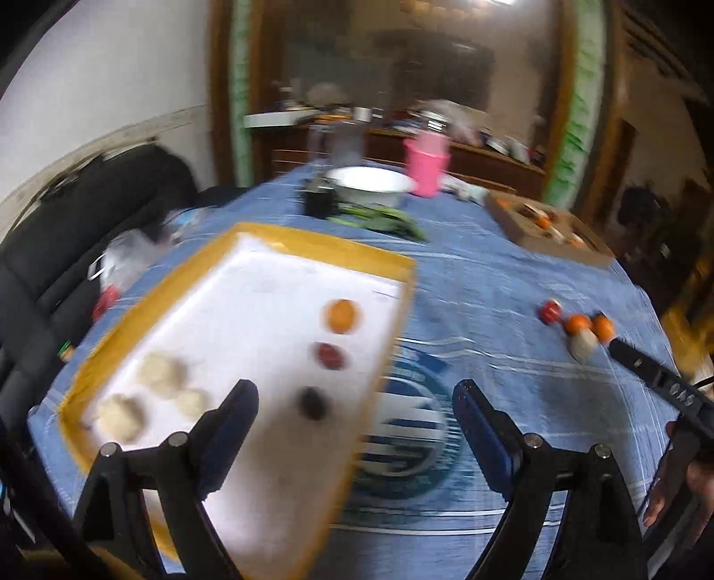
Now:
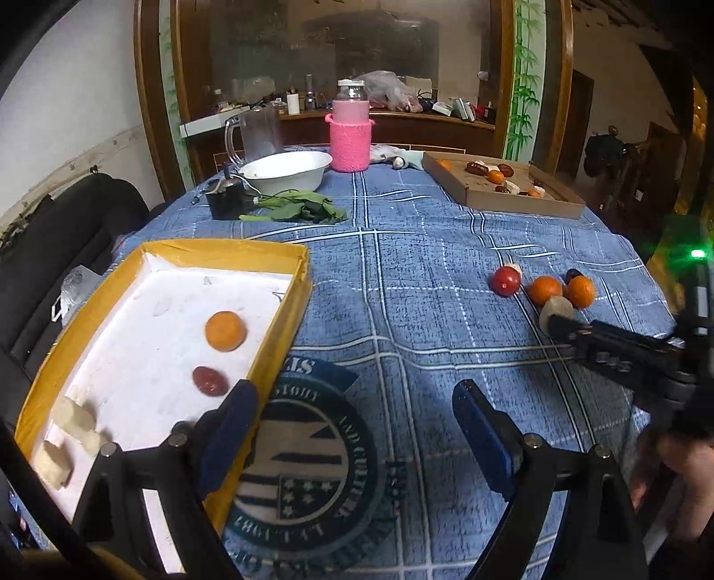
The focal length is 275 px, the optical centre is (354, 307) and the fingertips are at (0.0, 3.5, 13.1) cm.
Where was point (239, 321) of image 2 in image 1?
[357, 310]
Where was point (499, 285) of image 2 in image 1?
[545, 315]
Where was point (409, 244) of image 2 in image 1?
[480, 271]
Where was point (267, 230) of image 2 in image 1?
[362, 237]
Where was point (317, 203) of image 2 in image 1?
[405, 221]
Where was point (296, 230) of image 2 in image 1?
[389, 242]
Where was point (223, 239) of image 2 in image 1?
[329, 236]
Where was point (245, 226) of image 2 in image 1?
[340, 228]
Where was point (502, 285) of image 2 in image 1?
[547, 315]
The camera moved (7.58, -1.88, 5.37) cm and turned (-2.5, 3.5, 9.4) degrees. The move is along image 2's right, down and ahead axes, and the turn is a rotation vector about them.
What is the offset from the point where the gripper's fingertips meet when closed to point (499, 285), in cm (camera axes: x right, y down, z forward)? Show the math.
Same point in image 1: (545, 315)
Lens distortion: too large to triangulate
Depth ≈ 23.9 cm
Right of the camera ≈ 14.0 cm
Down from the camera ≈ -2.1 cm
Offset = (right, down, depth) - fingertips = (14.0, -2.1, 23.9) - (0.0, 3.5, 13.1) = (14.0, -5.6, 10.8) cm
If I closed now, would that point be between the fingertips? no
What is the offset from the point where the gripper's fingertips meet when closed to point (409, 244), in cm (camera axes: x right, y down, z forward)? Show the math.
Same point in image 1: (480, 271)
Lens distortion: too large to triangulate
Depth ≈ 27.6 cm
Right of the camera ≈ 5.7 cm
Down from the camera ≈ -6.6 cm
Offset = (right, down, depth) - fingertips = (5.7, -6.6, 27.6) - (0.0, 3.5, 13.1) = (5.7, -10.1, 14.5) cm
If I closed now, would that point be between the fingertips? no
